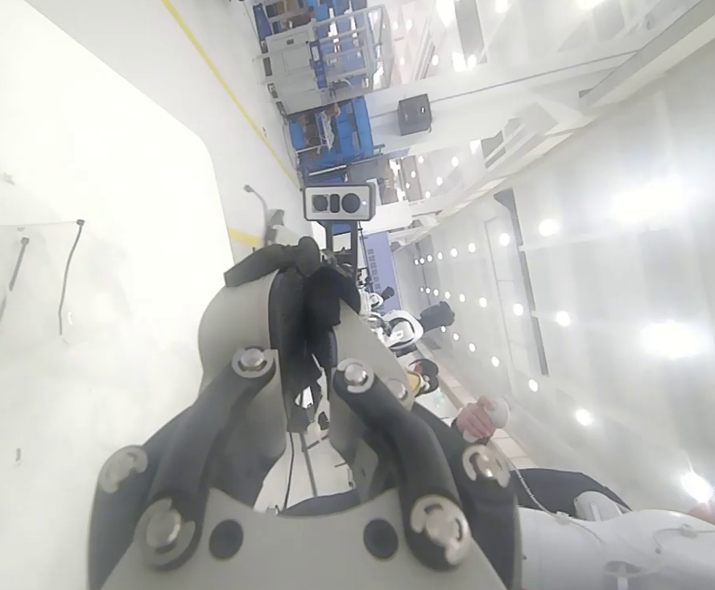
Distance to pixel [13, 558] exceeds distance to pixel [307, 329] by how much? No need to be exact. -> 8 cm.
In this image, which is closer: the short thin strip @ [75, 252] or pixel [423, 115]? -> The short thin strip @ [75, 252].
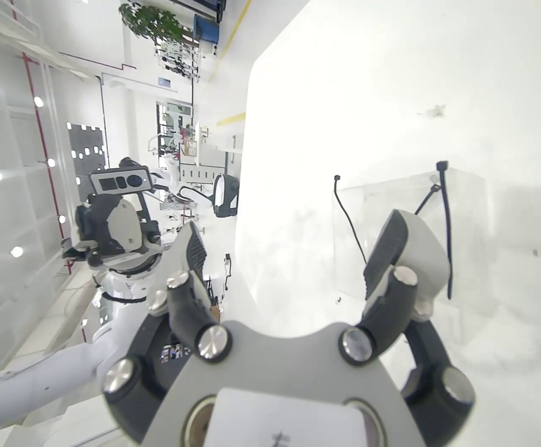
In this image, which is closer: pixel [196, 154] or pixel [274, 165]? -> Pixel [274, 165].
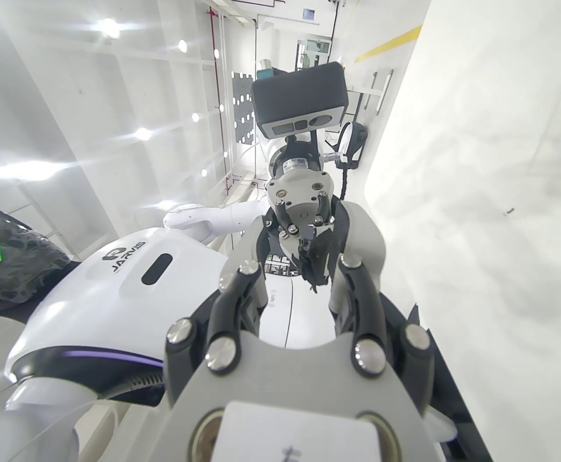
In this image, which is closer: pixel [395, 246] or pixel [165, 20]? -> Pixel [395, 246].
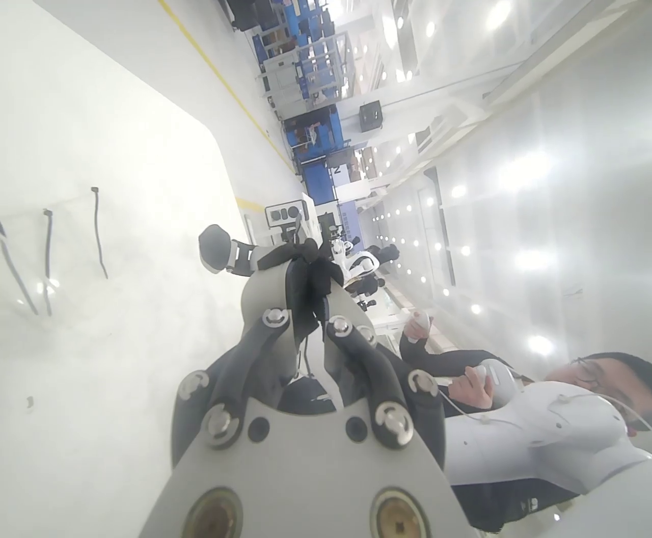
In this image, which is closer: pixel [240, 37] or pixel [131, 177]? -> Pixel [131, 177].
